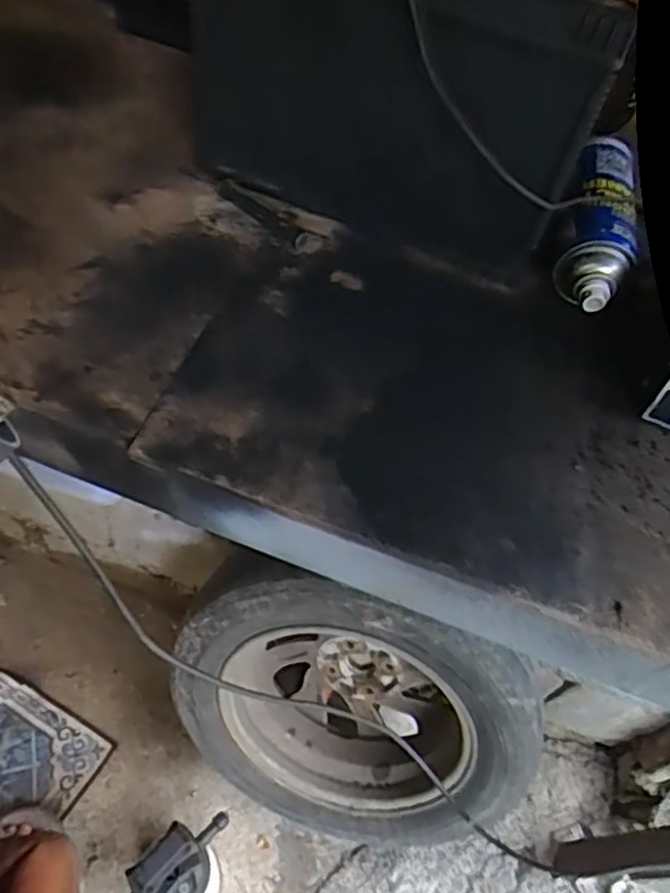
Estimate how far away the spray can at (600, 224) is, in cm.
58.3
